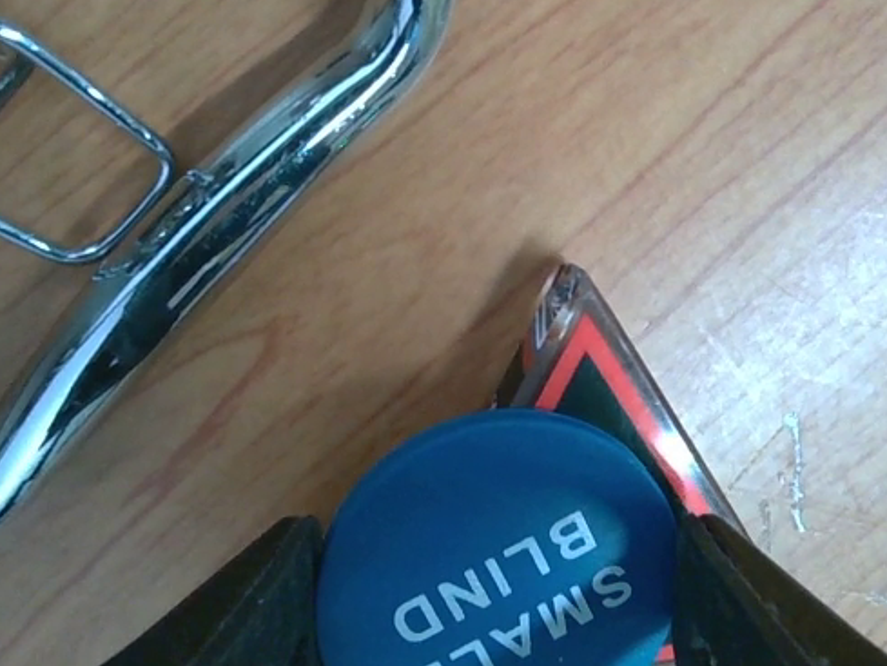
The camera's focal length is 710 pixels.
Distance from the fingertips to the round blue plastic disc at pixel (x=497, y=572): 1.0 centimetres.
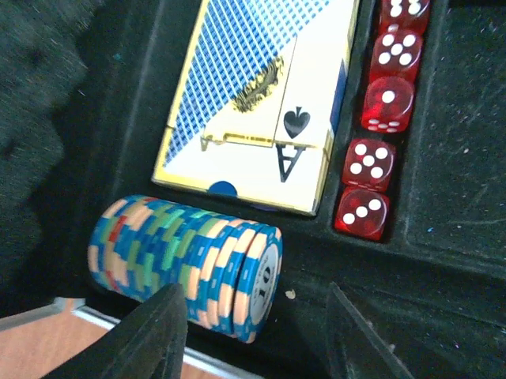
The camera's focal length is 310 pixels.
Distance from the fingertips to the dice at pixel (x=362, y=209): 4.7 centimetres.
